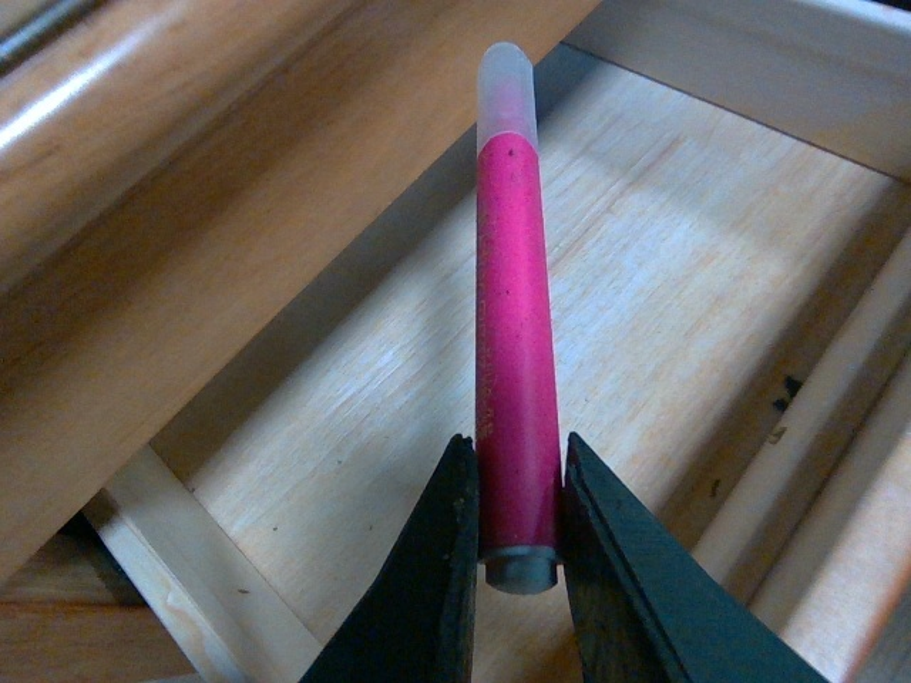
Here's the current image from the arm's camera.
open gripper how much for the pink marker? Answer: About 1.4 cm
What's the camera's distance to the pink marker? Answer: About 9.4 cm
